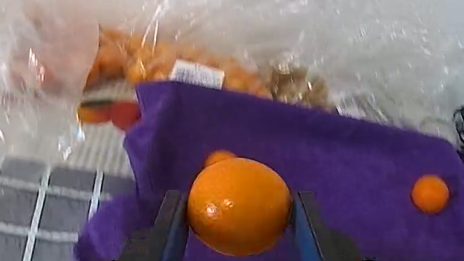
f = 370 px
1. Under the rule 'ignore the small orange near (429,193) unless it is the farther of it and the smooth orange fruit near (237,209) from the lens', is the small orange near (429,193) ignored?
no
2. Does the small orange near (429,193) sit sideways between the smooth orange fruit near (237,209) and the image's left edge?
no
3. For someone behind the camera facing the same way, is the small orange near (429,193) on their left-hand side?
no
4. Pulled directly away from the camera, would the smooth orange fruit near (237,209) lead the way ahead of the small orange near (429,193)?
no
